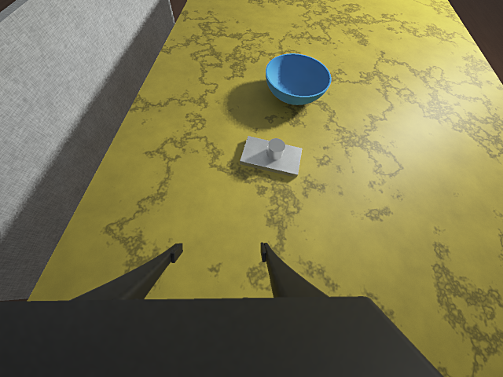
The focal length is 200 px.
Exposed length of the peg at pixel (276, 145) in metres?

0.024 m

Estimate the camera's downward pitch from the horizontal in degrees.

64°

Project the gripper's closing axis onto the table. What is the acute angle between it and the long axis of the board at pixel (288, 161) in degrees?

14°

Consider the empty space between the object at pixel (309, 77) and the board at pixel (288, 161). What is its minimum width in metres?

0.096 m

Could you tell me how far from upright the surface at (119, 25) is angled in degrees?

0°

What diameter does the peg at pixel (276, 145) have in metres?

0.030 m

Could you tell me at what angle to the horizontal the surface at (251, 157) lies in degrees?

0°

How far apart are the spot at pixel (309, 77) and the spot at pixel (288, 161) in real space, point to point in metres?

0.243 m

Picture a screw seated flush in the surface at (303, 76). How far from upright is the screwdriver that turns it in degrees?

41°

